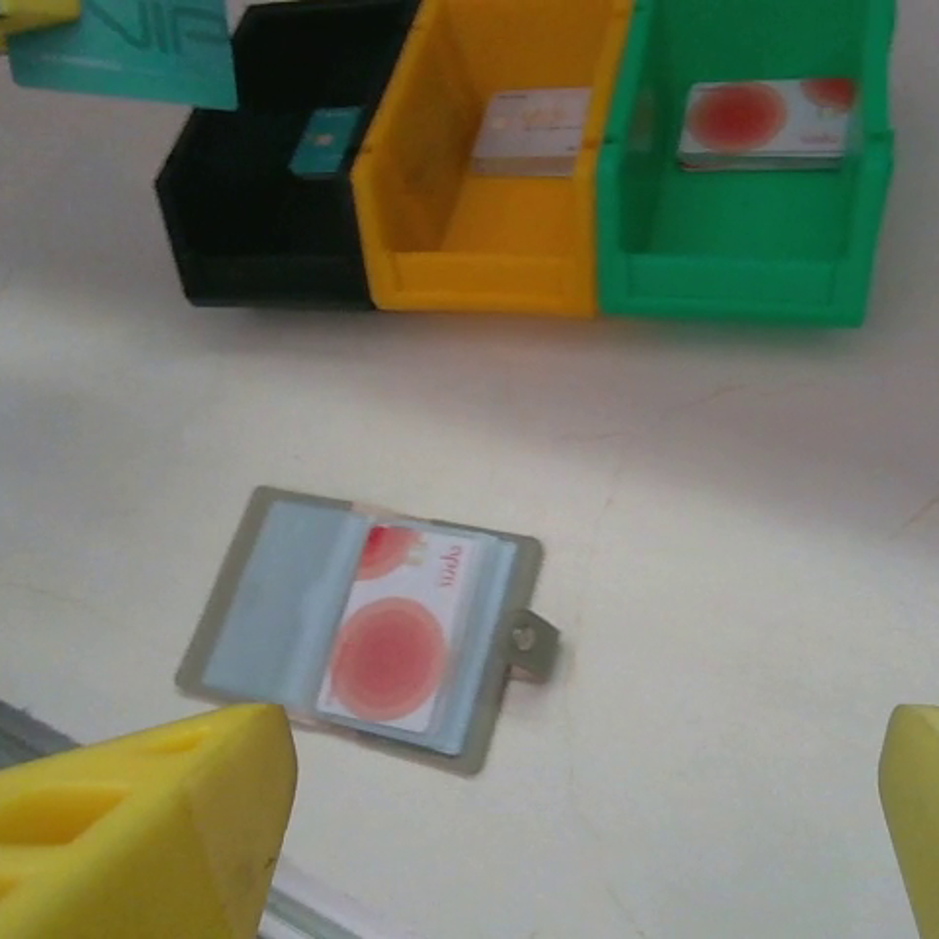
Input: Give the along-axis distance from the fingertip plane to the teal card at (134, 55). Reply in plain English.
Output: Still 29.5cm.
Input: In the wrist cam, what up/down offset separates the end effector's pointing axis from the teal card at (134, 55)? Reply in plain English.
Output: Just 8.4cm up.
Input: Lateral shift needed to align the end effector with the teal card at (134, 55)? Reply in plain English.
Output: Approximately 19.2cm left.
